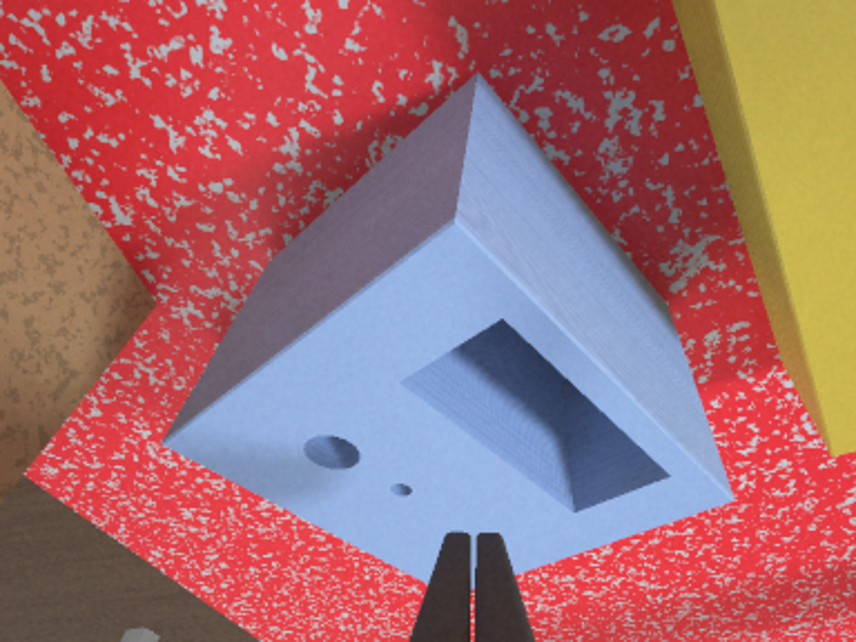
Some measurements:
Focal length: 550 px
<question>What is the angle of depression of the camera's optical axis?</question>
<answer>49°</answer>
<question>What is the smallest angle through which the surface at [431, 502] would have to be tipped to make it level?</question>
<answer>0°</answer>
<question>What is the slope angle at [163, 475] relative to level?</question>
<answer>0°</answer>
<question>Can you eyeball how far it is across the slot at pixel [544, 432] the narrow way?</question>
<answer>24mm</answer>
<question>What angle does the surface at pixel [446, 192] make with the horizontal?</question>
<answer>90°</answer>
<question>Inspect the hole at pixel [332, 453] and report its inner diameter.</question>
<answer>12mm</answer>
